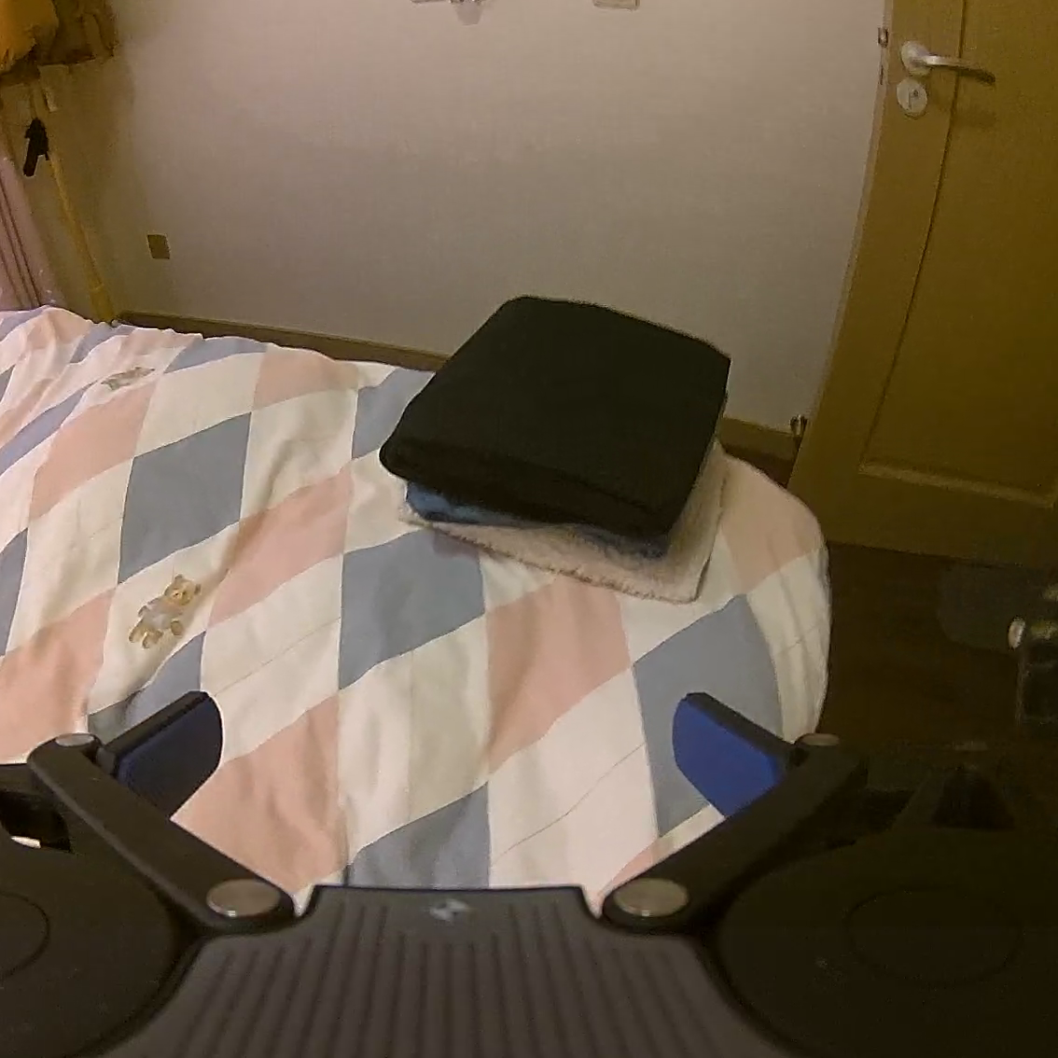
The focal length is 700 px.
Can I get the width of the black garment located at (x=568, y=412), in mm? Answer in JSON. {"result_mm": 232}
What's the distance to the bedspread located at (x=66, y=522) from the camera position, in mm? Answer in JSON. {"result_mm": 633}
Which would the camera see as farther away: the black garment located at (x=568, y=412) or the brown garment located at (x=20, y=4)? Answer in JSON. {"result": "brown garment"}
